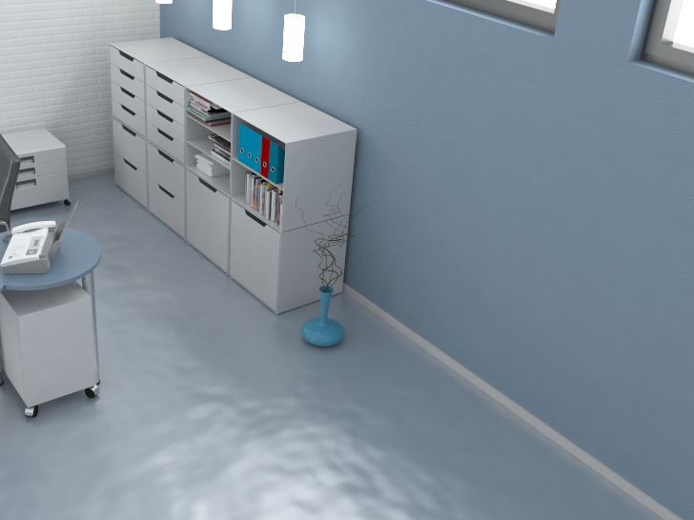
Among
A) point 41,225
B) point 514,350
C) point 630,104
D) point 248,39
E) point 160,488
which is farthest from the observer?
point 248,39

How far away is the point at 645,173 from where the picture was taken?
3.64 metres

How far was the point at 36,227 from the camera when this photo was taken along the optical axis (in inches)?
168

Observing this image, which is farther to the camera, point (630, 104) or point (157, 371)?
point (157, 371)

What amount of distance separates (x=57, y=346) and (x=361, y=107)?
218 centimetres

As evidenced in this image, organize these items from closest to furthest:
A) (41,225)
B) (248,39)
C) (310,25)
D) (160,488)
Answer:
(160,488)
(41,225)
(310,25)
(248,39)

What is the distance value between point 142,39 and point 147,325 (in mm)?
2727

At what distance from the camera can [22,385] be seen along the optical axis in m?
4.23

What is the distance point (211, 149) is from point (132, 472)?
235 centimetres

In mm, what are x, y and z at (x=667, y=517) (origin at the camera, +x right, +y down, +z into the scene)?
(1505, 1208, 3996)

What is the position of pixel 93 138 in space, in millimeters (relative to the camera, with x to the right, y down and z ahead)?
(-2042, -982, 6817)

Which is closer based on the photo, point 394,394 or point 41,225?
point 41,225

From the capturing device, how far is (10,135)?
6.27 m

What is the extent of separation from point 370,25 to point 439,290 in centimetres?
157

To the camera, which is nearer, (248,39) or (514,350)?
(514,350)

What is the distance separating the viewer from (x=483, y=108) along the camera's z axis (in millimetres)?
4273

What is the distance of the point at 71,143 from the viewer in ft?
22.0

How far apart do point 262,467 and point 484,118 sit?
2.05 m

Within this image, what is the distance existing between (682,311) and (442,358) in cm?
163

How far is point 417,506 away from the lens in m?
3.97

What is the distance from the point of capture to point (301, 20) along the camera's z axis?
486 cm

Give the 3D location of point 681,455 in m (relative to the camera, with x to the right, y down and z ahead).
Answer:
(1.52, 0.89, 3.87)

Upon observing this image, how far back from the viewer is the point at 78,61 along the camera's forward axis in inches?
254
